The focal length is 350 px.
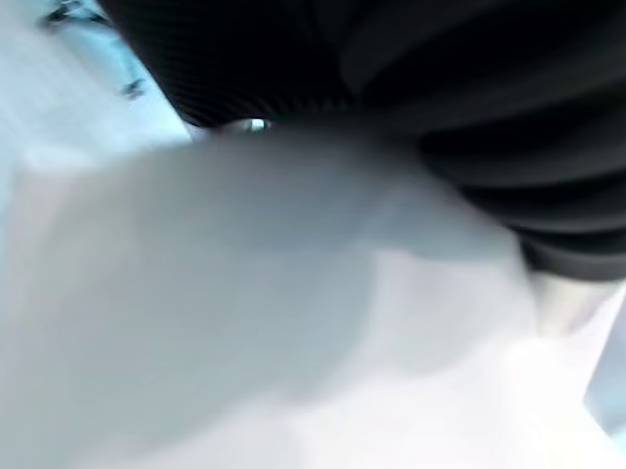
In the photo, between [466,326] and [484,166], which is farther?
[466,326]

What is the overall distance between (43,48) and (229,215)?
1.39m

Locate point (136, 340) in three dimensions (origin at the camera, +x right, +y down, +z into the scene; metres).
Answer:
(-0.059, 0.035, 0.122)

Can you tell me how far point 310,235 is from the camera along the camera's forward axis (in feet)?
0.36

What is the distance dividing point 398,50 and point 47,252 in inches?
6.36

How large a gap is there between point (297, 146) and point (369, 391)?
0.08 metres

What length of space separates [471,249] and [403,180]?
29 mm

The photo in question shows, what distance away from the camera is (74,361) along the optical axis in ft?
0.42

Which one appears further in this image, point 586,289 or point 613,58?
point 586,289

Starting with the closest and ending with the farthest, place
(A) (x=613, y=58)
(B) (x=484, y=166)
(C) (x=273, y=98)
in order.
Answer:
(A) (x=613, y=58) → (B) (x=484, y=166) → (C) (x=273, y=98)

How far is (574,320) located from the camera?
99 mm

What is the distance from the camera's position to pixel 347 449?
101 mm

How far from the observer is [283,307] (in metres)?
0.11

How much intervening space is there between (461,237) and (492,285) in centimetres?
1.7

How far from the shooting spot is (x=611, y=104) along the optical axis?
52 millimetres

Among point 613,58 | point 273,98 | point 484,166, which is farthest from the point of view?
point 273,98

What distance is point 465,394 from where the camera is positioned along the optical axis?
9.8cm

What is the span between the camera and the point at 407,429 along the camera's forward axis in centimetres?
9.9

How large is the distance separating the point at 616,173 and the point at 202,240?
0.353ft

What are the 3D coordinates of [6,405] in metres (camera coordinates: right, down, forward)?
(-0.111, 0.062, 0.135)

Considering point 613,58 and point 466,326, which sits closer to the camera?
point 613,58

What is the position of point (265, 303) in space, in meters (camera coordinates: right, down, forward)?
(-0.014, 0.022, 0.110)

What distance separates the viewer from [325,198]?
0.366 feet
